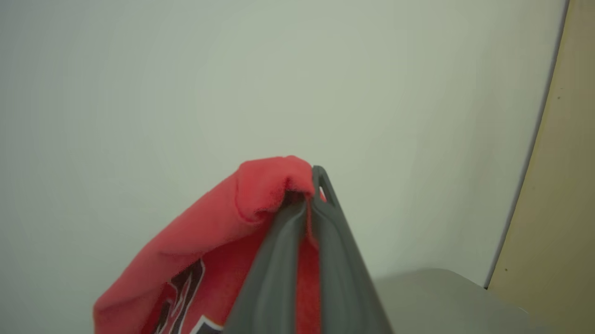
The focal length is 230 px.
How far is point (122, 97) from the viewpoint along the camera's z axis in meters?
0.374

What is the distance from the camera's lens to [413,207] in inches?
27.06

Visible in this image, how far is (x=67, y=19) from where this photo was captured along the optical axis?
310 millimetres

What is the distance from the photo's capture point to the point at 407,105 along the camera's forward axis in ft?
1.912

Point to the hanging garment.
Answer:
(209,246)

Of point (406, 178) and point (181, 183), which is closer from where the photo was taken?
point (181, 183)

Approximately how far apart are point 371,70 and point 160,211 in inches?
21.75

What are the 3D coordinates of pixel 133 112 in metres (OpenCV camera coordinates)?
(-0.289, -0.093, 0.387)

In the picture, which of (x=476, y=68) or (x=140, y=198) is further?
(x=476, y=68)

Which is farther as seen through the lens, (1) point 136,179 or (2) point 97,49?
(1) point 136,179

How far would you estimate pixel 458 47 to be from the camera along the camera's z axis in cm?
59.0

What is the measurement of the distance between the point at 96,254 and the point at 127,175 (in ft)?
0.605

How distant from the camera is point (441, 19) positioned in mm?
548

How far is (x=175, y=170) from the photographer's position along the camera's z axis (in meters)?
0.447

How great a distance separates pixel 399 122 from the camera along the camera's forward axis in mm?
592

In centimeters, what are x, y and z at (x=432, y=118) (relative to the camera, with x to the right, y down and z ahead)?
(36.4, -12.9, 62.1)

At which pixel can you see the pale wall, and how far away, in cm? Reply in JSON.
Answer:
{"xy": [186, 69], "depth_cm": 39.5}

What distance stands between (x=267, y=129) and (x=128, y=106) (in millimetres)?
252

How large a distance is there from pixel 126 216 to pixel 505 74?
1.070m
